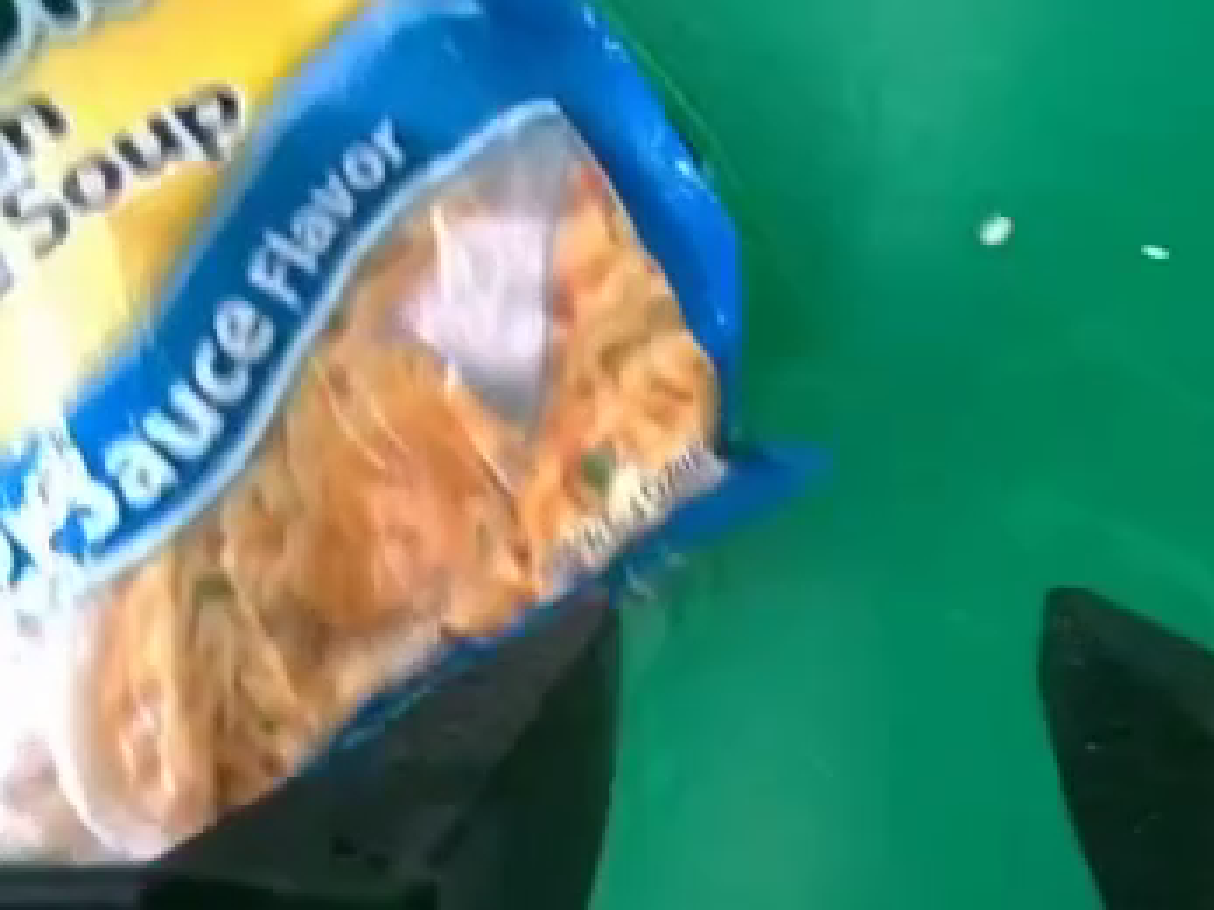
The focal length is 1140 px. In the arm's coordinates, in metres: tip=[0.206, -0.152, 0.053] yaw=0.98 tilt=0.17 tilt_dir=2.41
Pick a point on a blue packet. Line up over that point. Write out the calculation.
Blue packet: pixel (180, 463)
Spot straight below the gripper: (792, 497)
Offset right in the picture ≈ -0.074 m
Offset up in the picture ≈ 0.012 m
Picture right, in the arm's axes = (cos(yaw), sin(yaw)) = (cos(0.98), sin(0.98)) = (0.557, 0.830)
Picture up, in the arm's axes = (-sin(yaw), cos(yaw)) = (-0.830, 0.557)
Move = offset right * picture right + offset up * picture up = -0.074 * (0.557, 0.830) + 0.012 * (-0.830, 0.557) = (-0.051, -0.055) m
New position = tip + move = (0.206, -0.152) + (-0.051, -0.055) = (0.155, -0.207) m
Distance to move = sqrt((-0.051)^2 + (-0.055)^2) = 0.075 m
Lined up before moving (within 0.02 m)? 0.075 >= 0.02, so no
